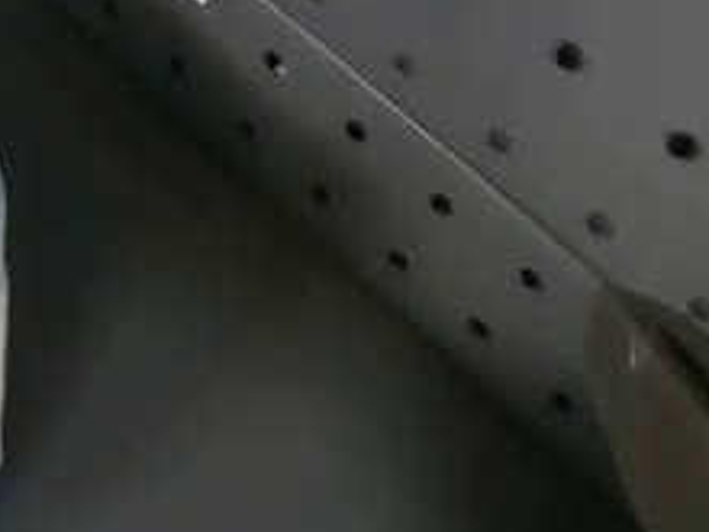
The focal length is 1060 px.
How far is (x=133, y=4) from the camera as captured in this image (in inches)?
10.37

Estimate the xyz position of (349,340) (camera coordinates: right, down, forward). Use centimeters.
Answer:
(-0.2, 1.8, 25.9)

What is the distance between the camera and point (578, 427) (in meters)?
0.249

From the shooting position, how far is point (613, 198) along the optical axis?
0.223 metres

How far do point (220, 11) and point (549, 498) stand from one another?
0.135 m

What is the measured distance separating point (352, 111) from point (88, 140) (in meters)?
0.067

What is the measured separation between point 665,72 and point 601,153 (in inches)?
0.77

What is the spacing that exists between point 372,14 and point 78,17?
0.285 feet

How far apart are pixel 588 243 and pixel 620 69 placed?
0.036 metres

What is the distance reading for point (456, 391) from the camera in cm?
26.2

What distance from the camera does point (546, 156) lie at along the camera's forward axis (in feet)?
0.741

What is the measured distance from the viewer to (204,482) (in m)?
0.228

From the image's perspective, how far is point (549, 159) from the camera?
0.740 ft

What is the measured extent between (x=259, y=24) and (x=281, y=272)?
58 millimetres

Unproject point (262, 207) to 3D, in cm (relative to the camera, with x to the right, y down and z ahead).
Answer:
(-2.3, -1.4, 26.8)

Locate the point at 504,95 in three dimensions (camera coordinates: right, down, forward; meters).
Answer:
(0.027, -0.033, 0.225)

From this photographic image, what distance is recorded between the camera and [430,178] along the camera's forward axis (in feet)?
0.788

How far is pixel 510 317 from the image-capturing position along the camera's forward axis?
0.808 feet
